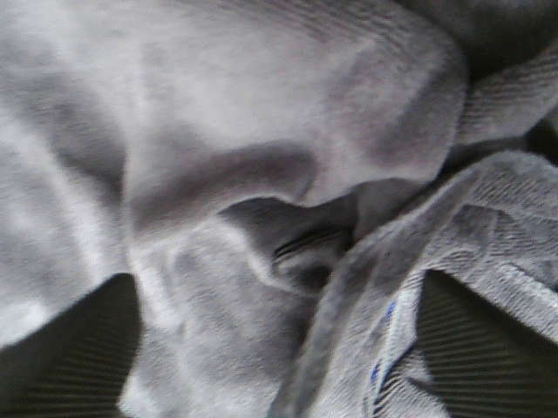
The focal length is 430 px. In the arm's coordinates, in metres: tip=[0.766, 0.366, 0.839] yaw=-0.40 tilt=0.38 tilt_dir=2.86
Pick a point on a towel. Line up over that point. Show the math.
Towel: pixel (262, 131)
Spot straight below the gripper: (322, 228)
Gap right in the image ≈ -0.014 m
Gap up in the image ≈ 0.043 m
Image right, in the arm's axes = (cos(yaw), sin(yaw)) = (cos(-0.40), sin(-0.40)) = (0.921, -0.389)
Image up, in the arm's axes = (-sin(yaw), cos(yaw)) = (0.389, 0.921)
Move = gap right × image right + gap up × image up = -0.014 × (0.921, -0.389) + 0.043 × (0.389, 0.921) = (0.004, 0.045) m
New position = tip + move = (0.766, 0.366) + (0.004, 0.045) = (0.770, 0.411) m
Length of the move = √(0.004² + 0.045²) = 0.045 m
Lined up before the move (within 0.02 m)? 0.045 ≥ 0.02, so no
